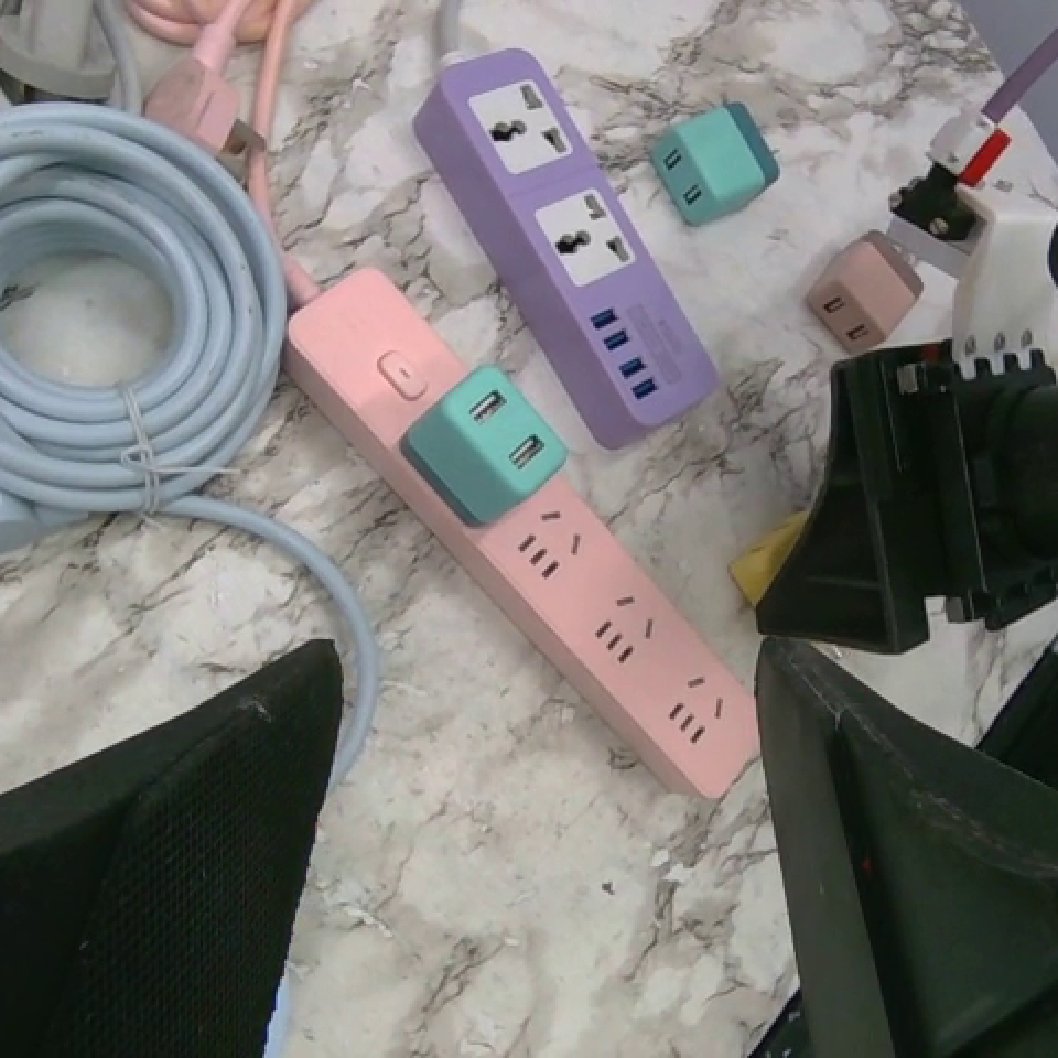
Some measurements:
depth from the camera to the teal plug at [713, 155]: 424 mm
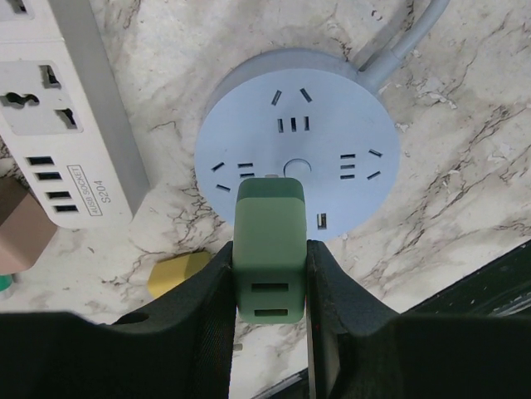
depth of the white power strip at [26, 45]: 146 mm
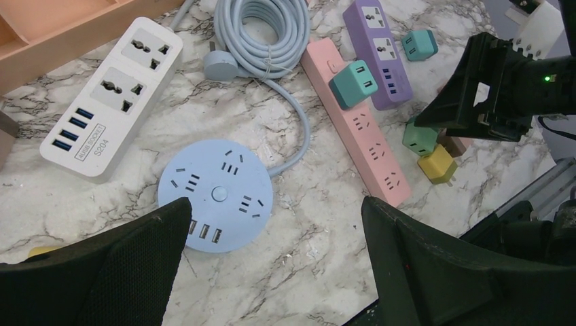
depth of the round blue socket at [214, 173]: 280 mm
